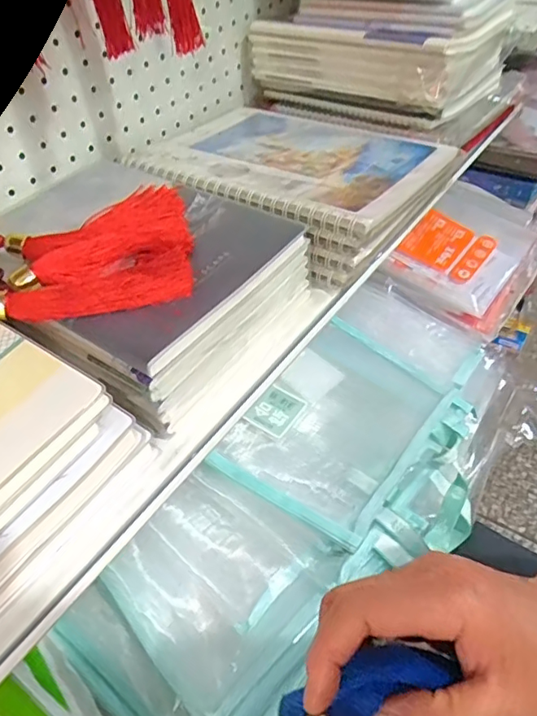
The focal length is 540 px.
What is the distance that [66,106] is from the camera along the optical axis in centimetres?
52.5

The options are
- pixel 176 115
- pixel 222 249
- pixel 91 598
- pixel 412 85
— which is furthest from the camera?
pixel 176 115

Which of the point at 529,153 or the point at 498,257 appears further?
the point at 529,153

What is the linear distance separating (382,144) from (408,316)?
0.686ft

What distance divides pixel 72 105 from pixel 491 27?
450 mm

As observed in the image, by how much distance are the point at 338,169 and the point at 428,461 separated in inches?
12.01

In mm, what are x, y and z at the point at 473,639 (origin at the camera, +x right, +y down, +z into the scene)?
(81, 110, 212)

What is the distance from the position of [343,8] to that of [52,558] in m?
0.65

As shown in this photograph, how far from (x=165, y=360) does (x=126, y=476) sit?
0.284 ft

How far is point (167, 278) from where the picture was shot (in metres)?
0.38

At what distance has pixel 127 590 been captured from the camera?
49.3cm

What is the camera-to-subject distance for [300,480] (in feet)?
1.72

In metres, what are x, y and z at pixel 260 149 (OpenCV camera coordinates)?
(-0.008, -0.224, 0.578)

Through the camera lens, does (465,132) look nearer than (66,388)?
No

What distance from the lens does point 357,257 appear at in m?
0.46

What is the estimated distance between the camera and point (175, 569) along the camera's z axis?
0.50m

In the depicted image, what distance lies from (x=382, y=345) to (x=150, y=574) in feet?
1.19

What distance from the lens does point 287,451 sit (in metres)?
0.55

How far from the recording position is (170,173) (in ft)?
1.71

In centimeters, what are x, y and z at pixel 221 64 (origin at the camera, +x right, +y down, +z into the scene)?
(-5.8, -36.1, 66.4)

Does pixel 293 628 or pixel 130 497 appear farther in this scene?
pixel 293 628

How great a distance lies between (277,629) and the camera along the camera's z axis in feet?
1.47

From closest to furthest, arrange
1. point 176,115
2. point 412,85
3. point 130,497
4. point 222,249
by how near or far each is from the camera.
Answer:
point 130,497 < point 222,249 < point 412,85 < point 176,115
